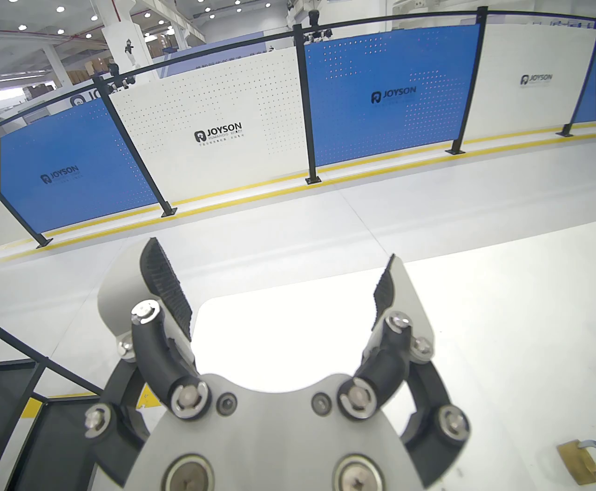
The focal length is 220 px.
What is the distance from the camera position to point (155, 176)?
1.997m

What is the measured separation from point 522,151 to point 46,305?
163.95 inches

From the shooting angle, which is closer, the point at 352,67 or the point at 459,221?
the point at 459,221

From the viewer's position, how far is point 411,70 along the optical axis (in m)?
1.668

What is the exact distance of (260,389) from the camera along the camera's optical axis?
33.2 cm

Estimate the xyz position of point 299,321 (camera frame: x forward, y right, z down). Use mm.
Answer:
(406, 32, 134)

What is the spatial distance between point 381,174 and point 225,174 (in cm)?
141.9

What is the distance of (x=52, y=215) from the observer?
207.7 cm

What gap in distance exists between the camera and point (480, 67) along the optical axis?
1.687m

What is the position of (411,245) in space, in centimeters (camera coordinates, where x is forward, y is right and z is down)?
(131.3, 77.4, -1.4)

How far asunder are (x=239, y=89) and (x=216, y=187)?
2.754 feet

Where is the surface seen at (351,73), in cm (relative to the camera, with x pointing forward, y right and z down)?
(164.4, 53.6, -134.0)

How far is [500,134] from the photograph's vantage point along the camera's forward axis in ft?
6.843

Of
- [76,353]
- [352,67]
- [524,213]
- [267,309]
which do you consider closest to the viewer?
[267,309]

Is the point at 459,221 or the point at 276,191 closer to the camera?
the point at 459,221

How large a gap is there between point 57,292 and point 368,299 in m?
2.208

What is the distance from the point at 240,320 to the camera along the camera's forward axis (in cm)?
42.7

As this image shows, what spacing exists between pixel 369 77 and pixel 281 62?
2.286 feet

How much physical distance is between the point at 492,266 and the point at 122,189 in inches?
100.80

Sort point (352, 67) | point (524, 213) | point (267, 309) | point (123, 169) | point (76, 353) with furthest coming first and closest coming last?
point (123, 169)
point (352, 67)
point (524, 213)
point (76, 353)
point (267, 309)

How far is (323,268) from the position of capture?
1.304 m

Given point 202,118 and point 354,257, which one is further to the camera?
point 202,118

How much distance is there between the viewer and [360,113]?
182.8 cm
